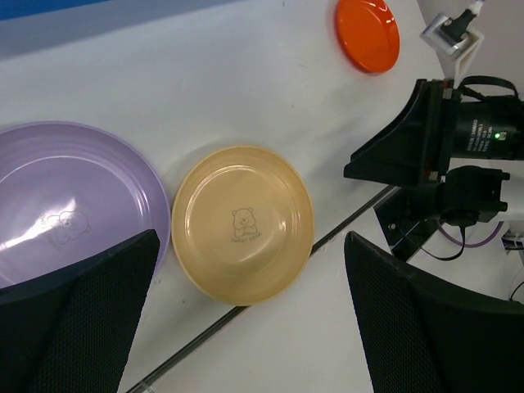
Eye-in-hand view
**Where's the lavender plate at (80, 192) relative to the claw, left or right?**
left

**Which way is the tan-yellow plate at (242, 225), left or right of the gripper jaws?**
left

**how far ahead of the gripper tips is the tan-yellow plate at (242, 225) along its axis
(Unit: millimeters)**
158

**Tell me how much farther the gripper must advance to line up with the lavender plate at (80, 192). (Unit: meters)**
0.132

